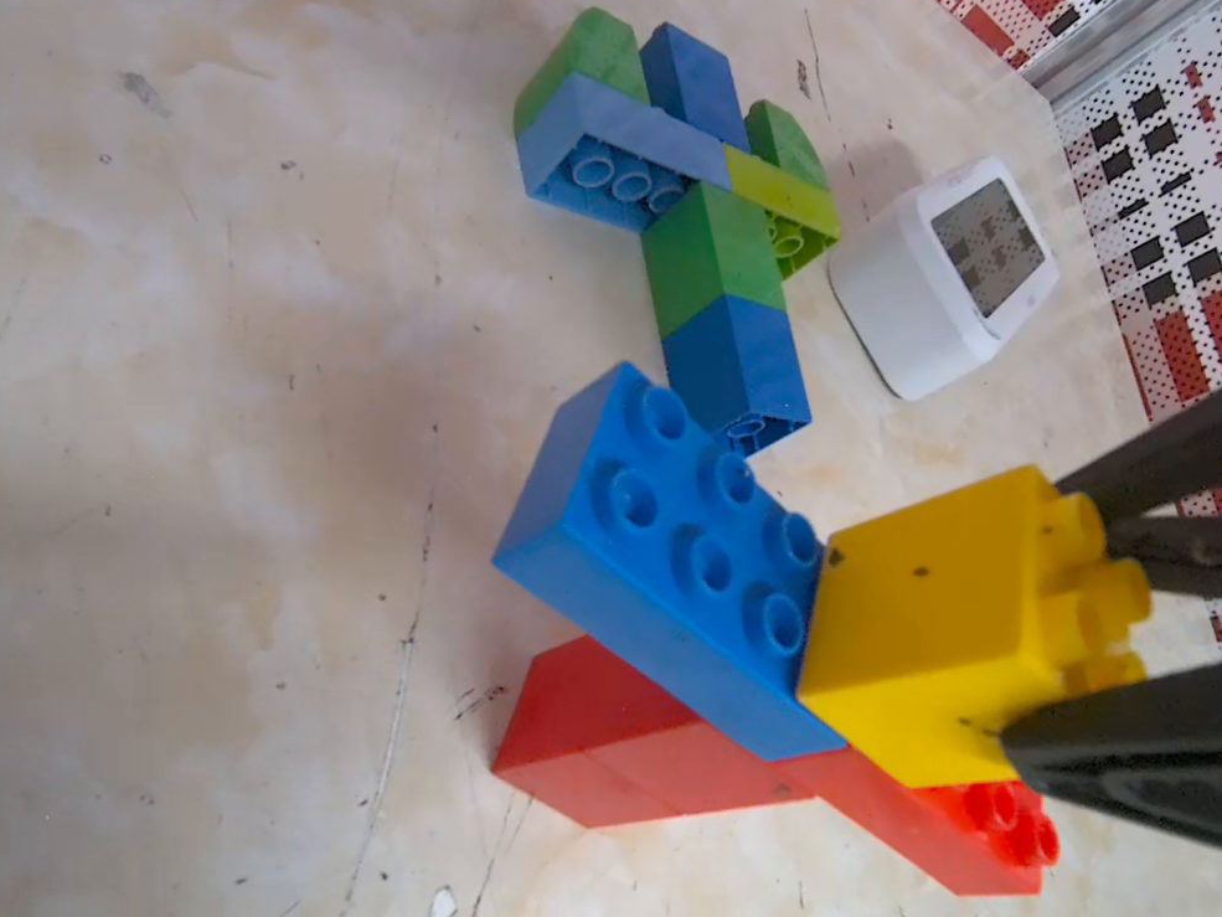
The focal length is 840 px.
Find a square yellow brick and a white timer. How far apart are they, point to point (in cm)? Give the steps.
Square yellow brick: pixel (978, 608), depth ≈ 11.7 cm
White timer: pixel (944, 272), depth ≈ 34.6 cm
Offset in the image plane ≈ 13.9 cm
Depth offset = 34.6 − 11.7 = 22.9 cm
Total distance = √(offset in the image plane² + depth offset²) = √(13.9² + 22.9²) = 26.8 cm
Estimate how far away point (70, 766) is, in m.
0.150
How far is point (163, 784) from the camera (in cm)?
15.8
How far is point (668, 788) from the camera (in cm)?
17.9
